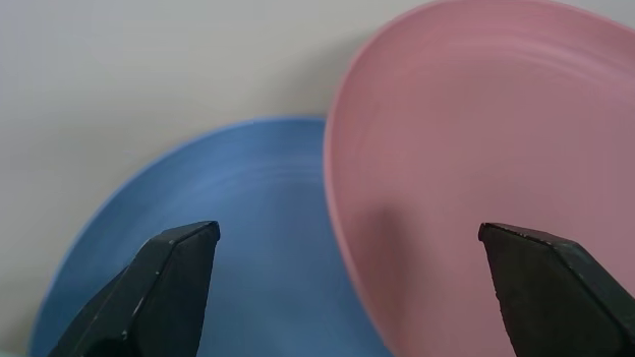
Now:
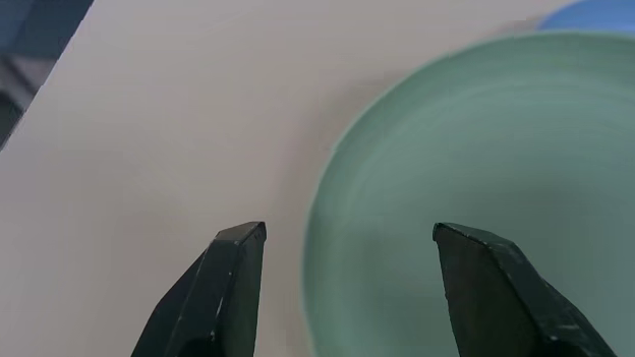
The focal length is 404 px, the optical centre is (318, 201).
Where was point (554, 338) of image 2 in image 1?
on the gripper
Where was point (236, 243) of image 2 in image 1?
on the gripper
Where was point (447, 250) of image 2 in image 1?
on the gripper
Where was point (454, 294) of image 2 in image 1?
on the gripper
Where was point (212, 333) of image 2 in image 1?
on the gripper
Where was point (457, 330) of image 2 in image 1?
on the gripper
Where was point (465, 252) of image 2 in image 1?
on the gripper
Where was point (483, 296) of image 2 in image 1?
on the gripper
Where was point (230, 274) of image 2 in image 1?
on the gripper
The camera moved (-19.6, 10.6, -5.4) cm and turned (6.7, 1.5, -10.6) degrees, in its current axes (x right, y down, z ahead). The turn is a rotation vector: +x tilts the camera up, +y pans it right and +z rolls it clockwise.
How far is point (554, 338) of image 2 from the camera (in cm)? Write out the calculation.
Match in image 1: it moves with the camera, so can't triangulate
Estimated depth ≈ 6.2 cm
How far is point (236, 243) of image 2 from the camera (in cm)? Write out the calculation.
Match in image 1: it moves with the camera, so can't triangulate
Estimated depth ≈ 7.9 cm
